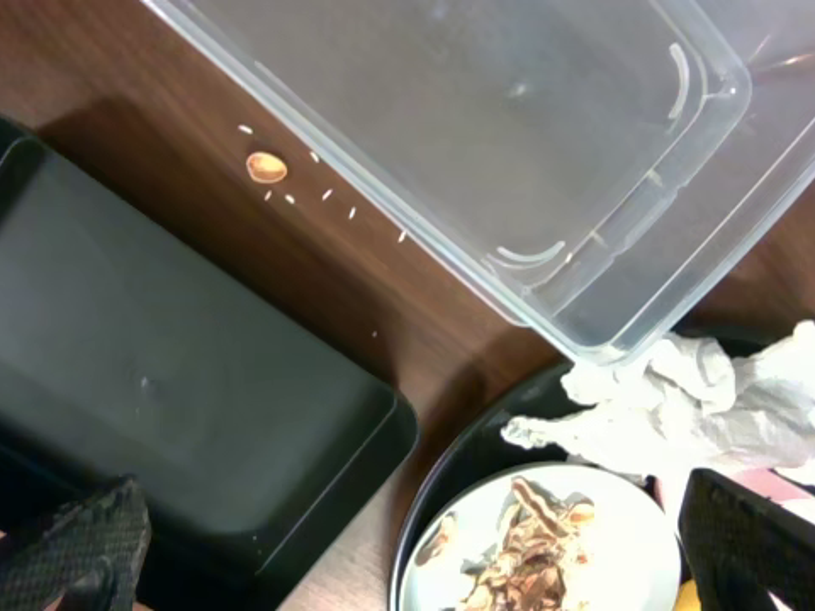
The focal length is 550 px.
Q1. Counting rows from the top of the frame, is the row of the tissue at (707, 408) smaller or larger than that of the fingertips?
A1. smaller

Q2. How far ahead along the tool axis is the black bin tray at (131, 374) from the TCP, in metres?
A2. ~0.196 metres

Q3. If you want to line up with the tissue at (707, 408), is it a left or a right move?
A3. right

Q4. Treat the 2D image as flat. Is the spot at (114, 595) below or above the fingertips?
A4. below

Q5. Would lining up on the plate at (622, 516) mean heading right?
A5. yes

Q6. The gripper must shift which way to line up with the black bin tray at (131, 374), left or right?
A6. left

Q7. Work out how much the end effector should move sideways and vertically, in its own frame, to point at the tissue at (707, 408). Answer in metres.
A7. 0.165 metres to the right; 0.119 metres down

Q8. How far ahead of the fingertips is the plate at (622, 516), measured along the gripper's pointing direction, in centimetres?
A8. ~19.1 centimetres

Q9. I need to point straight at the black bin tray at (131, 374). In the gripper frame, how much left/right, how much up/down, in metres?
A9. 0.166 metres to the left; 0.102 metres down

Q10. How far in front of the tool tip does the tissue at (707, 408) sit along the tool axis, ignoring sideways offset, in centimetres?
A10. ~18.7 centimetres

